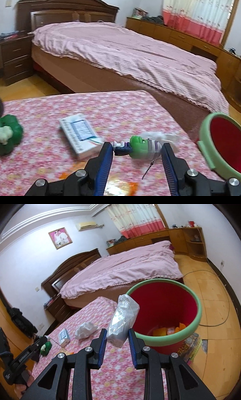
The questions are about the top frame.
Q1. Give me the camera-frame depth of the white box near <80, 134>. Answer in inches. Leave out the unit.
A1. 9.4

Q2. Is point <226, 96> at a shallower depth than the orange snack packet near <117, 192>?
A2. No

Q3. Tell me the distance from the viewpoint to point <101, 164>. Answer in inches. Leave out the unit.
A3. 3.4

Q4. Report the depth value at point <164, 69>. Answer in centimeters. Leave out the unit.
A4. 84.2

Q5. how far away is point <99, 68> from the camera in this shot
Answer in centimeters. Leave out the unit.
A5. 91.7

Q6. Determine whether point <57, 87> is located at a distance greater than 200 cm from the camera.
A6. No

